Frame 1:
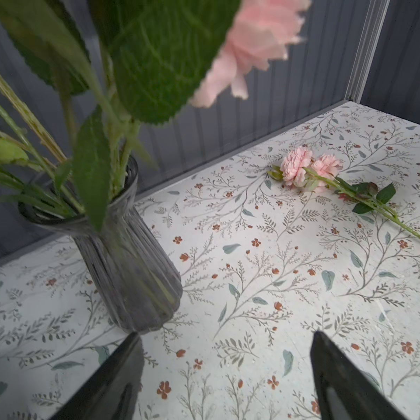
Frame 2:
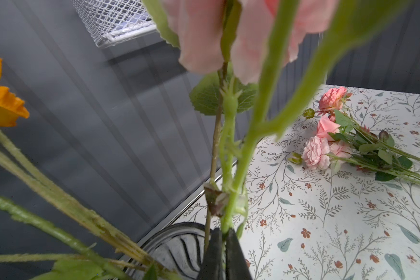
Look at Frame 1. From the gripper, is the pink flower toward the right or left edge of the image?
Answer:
right
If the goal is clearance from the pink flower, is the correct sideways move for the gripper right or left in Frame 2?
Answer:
left
